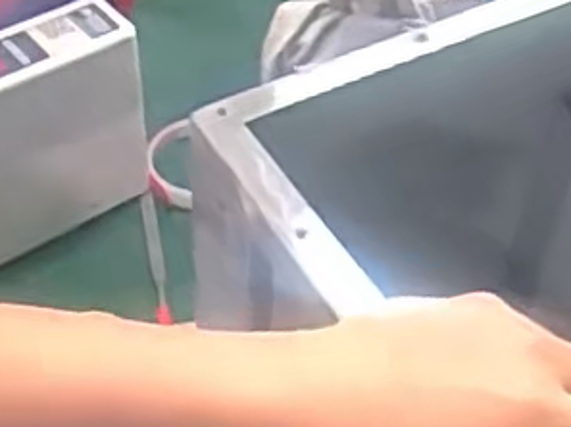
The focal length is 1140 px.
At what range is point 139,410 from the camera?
347 mm

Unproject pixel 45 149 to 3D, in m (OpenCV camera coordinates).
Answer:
(-0.158, -0.042, 0.744)

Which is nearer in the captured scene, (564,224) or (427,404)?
(427,404)

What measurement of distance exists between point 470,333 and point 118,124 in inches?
18.10

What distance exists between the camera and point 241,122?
437 mm

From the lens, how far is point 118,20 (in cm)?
73.7

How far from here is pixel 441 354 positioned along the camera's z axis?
13.08 inches

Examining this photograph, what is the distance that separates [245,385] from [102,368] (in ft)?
0.16

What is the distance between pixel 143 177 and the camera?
80.5cm

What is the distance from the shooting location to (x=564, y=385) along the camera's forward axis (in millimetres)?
320

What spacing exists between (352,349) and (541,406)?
0.200ft

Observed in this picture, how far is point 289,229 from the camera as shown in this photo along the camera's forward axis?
406mm

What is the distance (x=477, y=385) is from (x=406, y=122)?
199 mm

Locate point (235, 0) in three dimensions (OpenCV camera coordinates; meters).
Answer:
(-0.043, -0.181, 0.971)

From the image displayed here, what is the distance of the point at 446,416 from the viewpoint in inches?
12.50

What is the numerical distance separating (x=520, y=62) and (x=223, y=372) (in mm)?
244

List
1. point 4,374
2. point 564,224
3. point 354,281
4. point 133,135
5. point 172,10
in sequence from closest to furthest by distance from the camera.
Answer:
point 4,374
point 354,281
point 564,224
point 133,135
point 172,10

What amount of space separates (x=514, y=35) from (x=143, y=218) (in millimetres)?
397

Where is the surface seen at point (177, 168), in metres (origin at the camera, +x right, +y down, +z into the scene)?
(-0.084, -0.035, 0.882)

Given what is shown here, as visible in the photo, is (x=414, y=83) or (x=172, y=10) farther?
(x=172, y=10)

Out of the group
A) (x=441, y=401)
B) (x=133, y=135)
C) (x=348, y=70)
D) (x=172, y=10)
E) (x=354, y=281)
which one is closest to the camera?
(x=441, y=401)

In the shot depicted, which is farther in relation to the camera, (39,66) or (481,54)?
(39,66)

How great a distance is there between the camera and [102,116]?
742 mm
